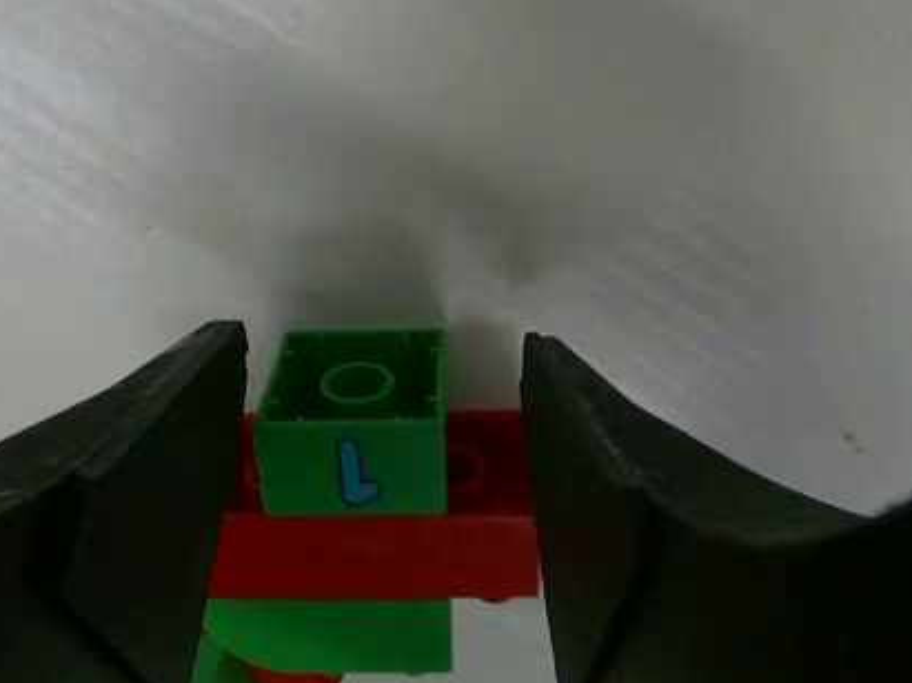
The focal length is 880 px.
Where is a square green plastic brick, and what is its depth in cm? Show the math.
Position in the image: (351, 420)
Opposite edges: (256, 422), (444, 422)
Size in the image = 444 − 256 = 188 px
Actual size ≈ 3.0 cm
Depth = focal length × actual size / size in the image = 880 × 3.0 / 188 = 14.0 cm
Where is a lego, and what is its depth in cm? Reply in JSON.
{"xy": [287, 633], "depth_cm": 15.7}
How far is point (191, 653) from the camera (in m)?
0.122
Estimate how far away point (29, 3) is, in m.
0.145
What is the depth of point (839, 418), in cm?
17.1
